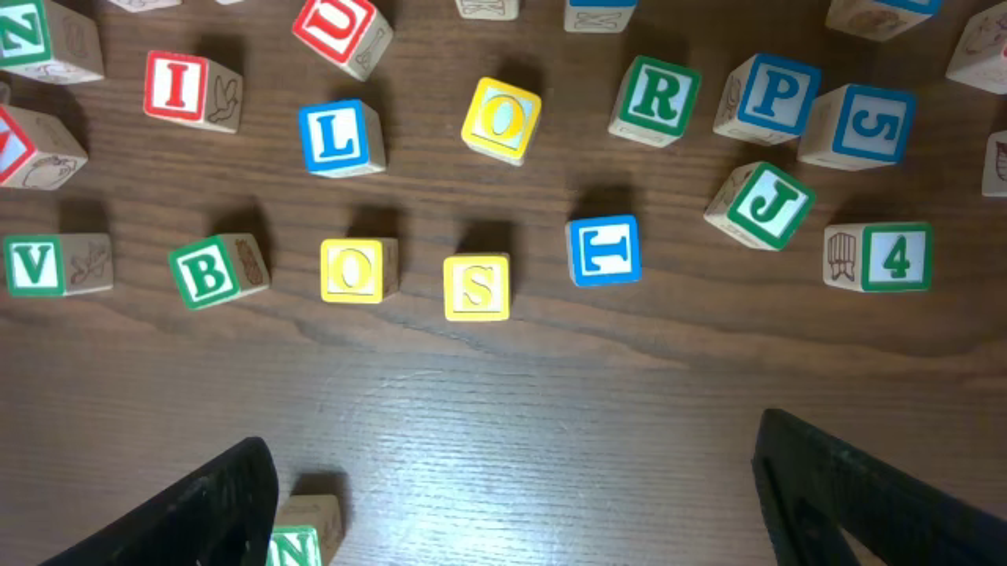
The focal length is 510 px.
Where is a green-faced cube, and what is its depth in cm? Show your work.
Location: (658, 91)
Edges: (620, 93), (691, 113)
Size in pixels = sqrt((691 - 620)^2 + (113 - 93)^2) = 74 px
Actual size ≈ 3.3 cm
Depth = focal length * actual size / size in pixels = 510 * 3.3 / 74 = 22.7 cm
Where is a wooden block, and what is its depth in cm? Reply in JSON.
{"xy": [51, 46], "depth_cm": 23.9}
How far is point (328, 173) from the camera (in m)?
0.244
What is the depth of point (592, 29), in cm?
24.6
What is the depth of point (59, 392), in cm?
29.0
